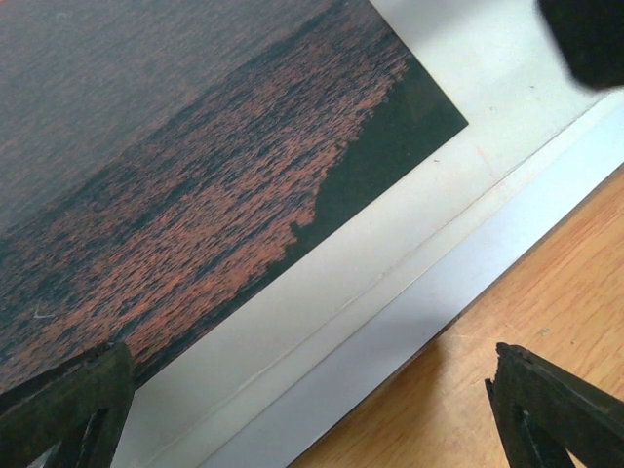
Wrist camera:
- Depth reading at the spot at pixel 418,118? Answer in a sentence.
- The camera is 143 millimetres from the spot at pixel 418,118.
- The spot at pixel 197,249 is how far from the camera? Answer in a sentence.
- It's roughly 133 millimetres from the lens.
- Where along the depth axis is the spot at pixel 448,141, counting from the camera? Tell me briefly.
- Close to 138 millimetres.
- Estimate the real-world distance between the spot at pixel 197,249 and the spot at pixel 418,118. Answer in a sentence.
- The distance is about 95 millimetres.
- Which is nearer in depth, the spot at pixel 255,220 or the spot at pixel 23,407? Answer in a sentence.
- The spot at pixel 23,407 sits closer.
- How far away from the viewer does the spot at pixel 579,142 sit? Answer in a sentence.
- I'd say 131 millimetres.
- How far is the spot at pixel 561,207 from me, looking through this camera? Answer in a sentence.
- The camera is 125 millimetres from the spot at pixel 561,207.
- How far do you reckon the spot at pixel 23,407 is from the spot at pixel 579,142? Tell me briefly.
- roughly 168 millimetres
